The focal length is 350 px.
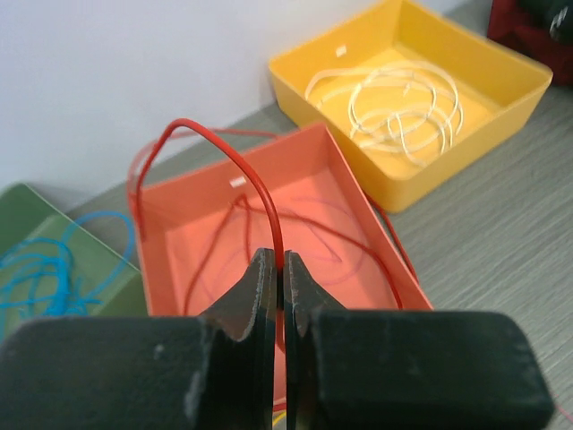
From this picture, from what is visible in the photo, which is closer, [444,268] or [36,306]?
[444,268]

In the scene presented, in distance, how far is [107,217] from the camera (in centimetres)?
38.0

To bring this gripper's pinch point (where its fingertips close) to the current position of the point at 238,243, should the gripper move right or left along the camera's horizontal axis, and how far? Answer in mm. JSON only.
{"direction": "left", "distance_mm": 43}

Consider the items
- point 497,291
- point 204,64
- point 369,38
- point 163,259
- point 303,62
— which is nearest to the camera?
point 497,291

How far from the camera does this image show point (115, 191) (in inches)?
15.69

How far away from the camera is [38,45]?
272mm

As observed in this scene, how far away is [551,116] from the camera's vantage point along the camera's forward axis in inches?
13.88

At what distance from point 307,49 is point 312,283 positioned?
342 mm

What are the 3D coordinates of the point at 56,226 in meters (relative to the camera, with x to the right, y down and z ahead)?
(-0.250, 0.010, 0.378)

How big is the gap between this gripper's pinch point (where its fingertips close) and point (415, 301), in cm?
14.0

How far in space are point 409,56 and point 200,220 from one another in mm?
319

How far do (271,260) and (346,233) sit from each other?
0.20m

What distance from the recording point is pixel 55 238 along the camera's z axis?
37.0cm

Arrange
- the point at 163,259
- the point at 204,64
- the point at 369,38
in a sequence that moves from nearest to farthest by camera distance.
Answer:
the point at 163,259, the point at 204,64, the point at 369,38

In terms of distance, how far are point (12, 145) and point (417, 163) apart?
0.38 meters

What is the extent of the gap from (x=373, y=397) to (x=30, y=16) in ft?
1.12

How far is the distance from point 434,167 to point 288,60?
0.20 meters

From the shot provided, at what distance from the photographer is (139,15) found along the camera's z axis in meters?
0.29

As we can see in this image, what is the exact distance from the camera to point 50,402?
0.03 meters

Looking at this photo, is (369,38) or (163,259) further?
(369,38)

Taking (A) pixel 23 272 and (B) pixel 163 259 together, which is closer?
(B) pixel 163 259

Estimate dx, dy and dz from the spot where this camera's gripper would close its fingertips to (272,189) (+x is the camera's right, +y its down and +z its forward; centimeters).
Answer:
(-1.2, -4.6, 20.7)

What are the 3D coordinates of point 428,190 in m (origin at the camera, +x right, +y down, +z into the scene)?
(0.130, -0.024, 0.322)

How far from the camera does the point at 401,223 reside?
31.9cm

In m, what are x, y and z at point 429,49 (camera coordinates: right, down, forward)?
(0.164, -0.193, 0.403)

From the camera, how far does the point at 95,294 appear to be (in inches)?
13.00

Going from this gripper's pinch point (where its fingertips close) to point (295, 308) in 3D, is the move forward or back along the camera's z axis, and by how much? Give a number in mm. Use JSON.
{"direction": "back", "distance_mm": 65}
